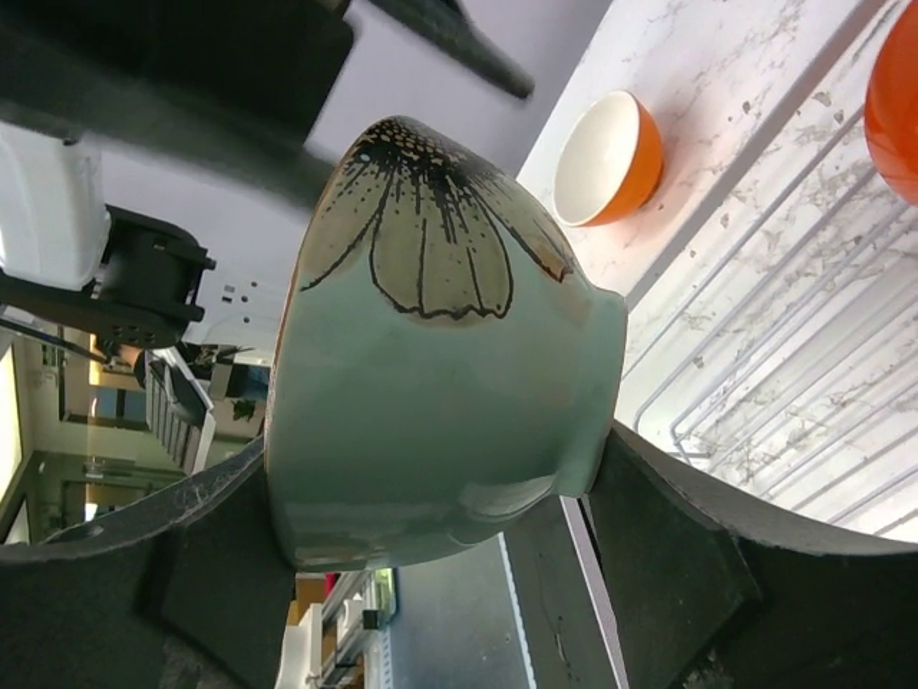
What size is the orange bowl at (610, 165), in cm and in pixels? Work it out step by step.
Physical size ≈ 10.8 cm
Edge pixels: (590, 226), (633, 97)
Apparent size = √((633 − 590)² + (226 − 97)²) = 136 px
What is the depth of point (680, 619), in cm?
8.5
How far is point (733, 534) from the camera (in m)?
0.071
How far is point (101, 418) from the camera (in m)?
4.990
